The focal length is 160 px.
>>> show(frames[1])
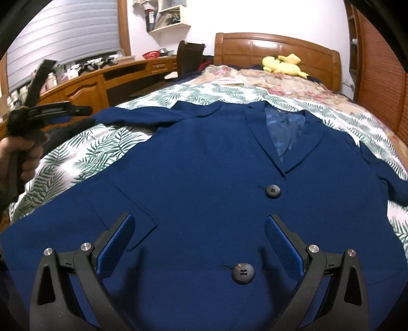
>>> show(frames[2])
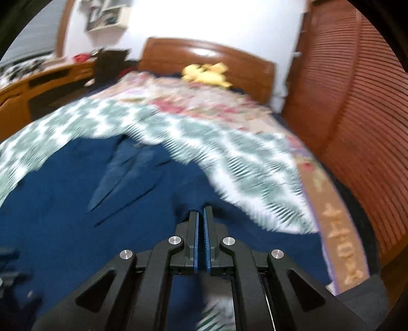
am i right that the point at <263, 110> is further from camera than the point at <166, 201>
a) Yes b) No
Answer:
a
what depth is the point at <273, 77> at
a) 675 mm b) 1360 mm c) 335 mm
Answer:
b
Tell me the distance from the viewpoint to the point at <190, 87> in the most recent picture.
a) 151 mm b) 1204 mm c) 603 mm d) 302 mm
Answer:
b
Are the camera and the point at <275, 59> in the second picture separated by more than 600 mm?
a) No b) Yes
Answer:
b
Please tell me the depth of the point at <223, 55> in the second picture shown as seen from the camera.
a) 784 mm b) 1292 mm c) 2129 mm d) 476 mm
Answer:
b
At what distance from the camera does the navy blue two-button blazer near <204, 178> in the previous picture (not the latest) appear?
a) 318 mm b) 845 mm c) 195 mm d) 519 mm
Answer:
c
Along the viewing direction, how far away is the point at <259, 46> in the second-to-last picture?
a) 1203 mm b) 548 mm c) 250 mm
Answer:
a
